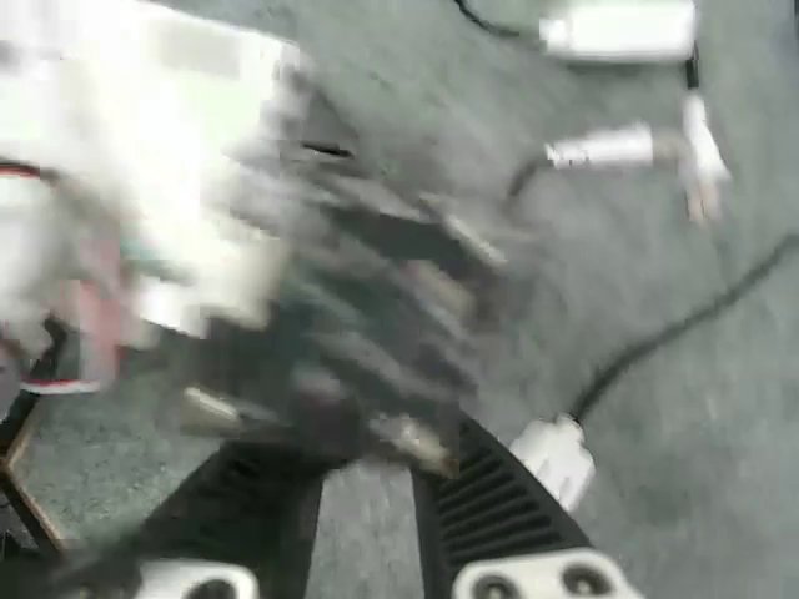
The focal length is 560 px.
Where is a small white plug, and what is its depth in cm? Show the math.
Pixel: (551, 449)
Endpoints: (531, 423), (587, 485)
Span in the image = √((587 - 531)² + (485 - 423)²) = 84 px
Actual span ≈ 3.9 cm
Distance = focal length · actual span / span in the image = 560 · 3.9 / 84 = 26.0 cm
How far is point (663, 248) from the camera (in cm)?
25.6
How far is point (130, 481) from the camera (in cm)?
24.1
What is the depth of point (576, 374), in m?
0.254
